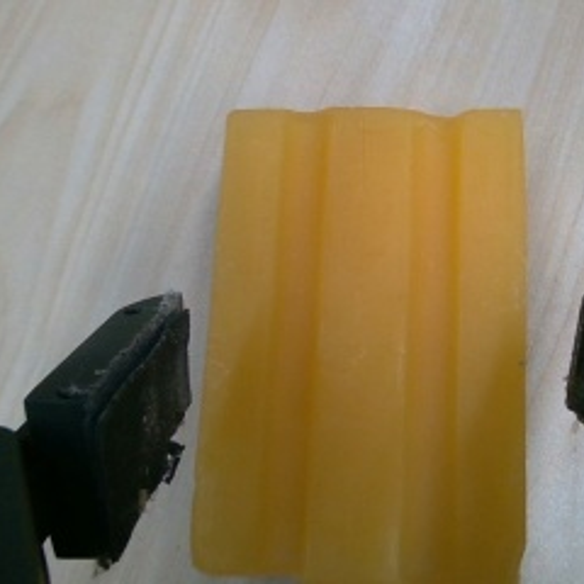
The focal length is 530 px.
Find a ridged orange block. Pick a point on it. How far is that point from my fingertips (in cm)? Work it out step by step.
Where the fingertips would meet: at (378, 327), depth ≈ 11.4 cm
Ridged orange block: at (366, 339), depth ≈ 11.4 cm
Forward = object depth - fingertip depth = 11.4 - 11.4 = 0.0 cm
Right of the fingertips ≈ -0.3 cm
Down from the fingertips ≈ 0.3 cm
Distance = sqrt(forward^2 + right^2 + down^2) = sqrt(0.0^2 + (-0.3)^2 + 0.3^2) = 0.4 cm
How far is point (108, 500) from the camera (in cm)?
6.8
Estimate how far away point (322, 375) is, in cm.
11.4
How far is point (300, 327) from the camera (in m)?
0.117
